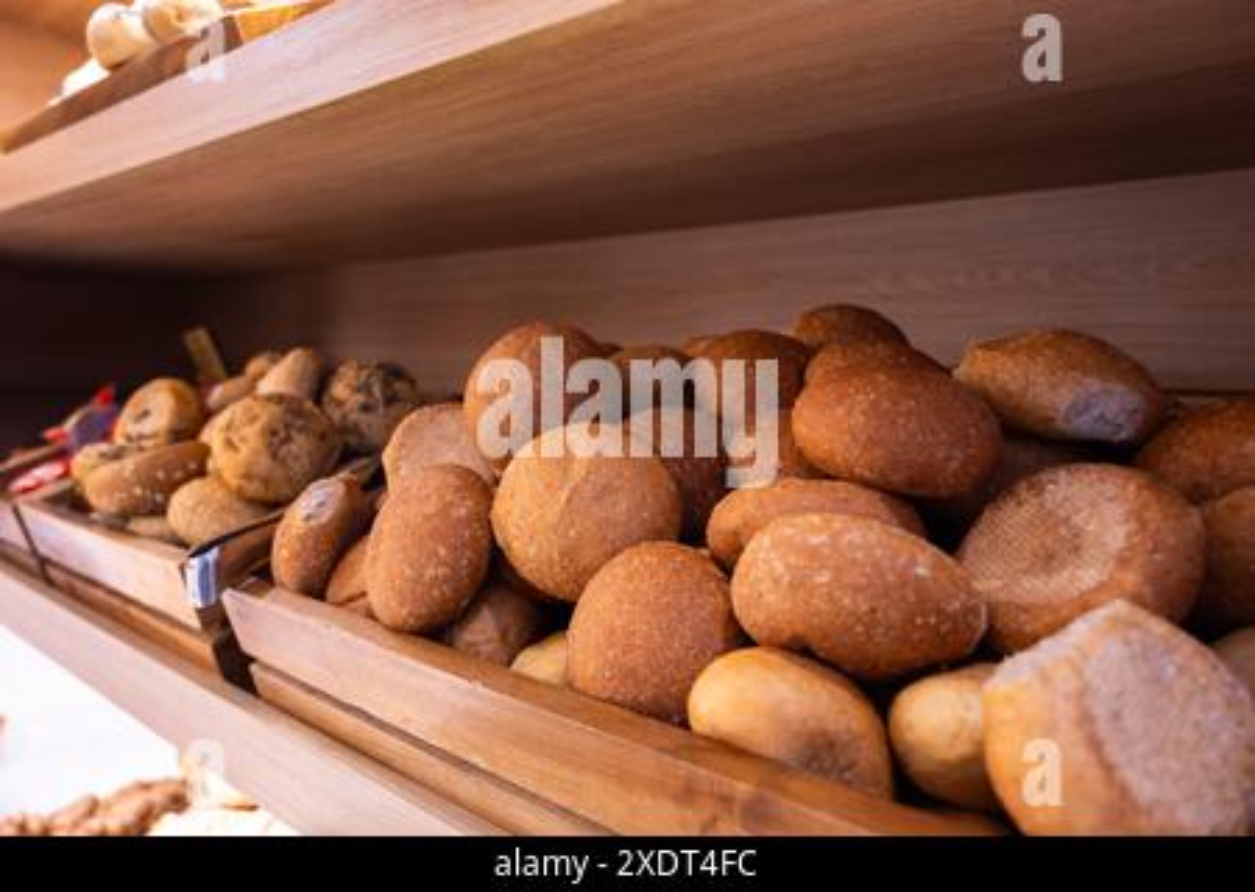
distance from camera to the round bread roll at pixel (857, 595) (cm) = 57.1
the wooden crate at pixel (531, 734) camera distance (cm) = 62.6
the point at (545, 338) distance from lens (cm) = 80.9
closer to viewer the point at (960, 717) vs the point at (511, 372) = point at (960, 717)
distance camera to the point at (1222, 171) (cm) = 85.8
